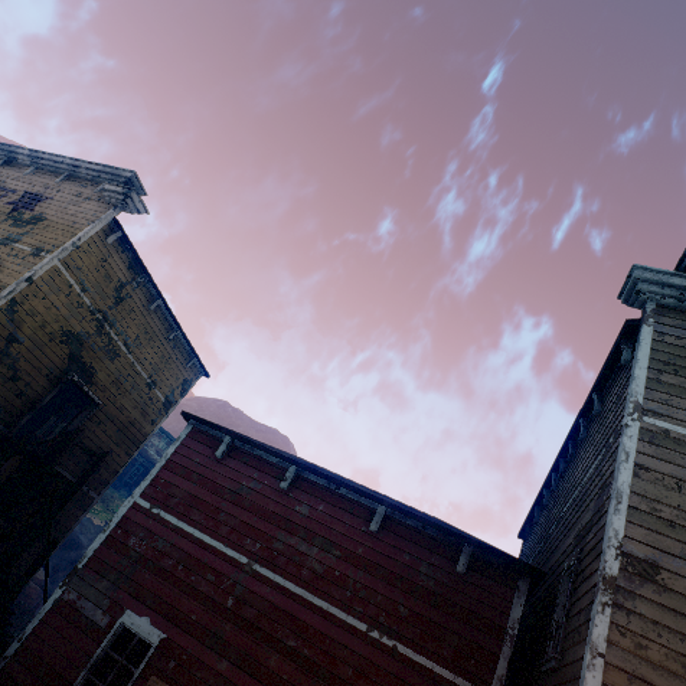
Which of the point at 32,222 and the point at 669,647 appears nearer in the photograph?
the point at 669,647

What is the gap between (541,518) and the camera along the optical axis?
14.0 meters

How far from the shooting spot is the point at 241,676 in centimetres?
788

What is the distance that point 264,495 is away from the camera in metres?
9.90

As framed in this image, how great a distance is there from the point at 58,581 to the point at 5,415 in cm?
1888

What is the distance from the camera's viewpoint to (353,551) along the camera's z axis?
29.3 ft

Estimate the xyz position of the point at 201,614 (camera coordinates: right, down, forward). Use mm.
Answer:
(-2596, 5002, 8570)

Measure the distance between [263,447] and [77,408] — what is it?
13.1 m

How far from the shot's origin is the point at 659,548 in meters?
5.67

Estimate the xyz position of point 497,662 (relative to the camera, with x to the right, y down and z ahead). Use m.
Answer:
(2.56, 5.27, 7.51)

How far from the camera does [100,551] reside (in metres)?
9.59

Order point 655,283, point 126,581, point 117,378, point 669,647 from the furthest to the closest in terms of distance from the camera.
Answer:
point 117,378 > point 126,581 > point 655,283 > point 669,647

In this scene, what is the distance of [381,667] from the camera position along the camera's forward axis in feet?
25.2

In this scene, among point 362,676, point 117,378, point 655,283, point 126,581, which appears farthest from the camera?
point 117,378

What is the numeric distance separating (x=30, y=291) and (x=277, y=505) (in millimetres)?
9056

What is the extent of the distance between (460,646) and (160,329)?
14128 mm

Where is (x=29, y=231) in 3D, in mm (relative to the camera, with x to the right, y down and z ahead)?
(-9320, -3316, 14096)

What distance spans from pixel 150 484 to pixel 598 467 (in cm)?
915

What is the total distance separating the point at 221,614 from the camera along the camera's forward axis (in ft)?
28.0

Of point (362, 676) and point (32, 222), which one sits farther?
point (32, 222)

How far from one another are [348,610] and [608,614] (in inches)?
179

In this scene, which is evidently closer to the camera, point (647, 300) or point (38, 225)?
point (647, 300)

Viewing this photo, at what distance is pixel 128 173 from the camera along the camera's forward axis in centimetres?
1505
